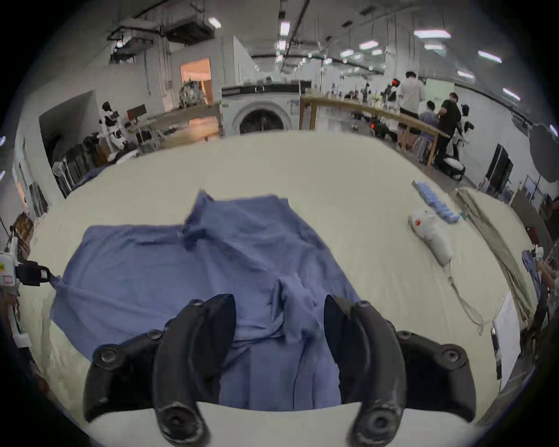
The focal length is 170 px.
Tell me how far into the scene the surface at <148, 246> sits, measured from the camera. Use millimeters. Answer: 239 mm
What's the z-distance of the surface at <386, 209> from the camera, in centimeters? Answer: 31.6 cm
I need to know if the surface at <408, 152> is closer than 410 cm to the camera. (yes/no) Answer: yes
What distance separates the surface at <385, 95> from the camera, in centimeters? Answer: 278.5 cm
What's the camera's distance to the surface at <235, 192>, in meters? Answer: 0.362 m
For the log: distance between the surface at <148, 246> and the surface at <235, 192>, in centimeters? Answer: 21.8 cm
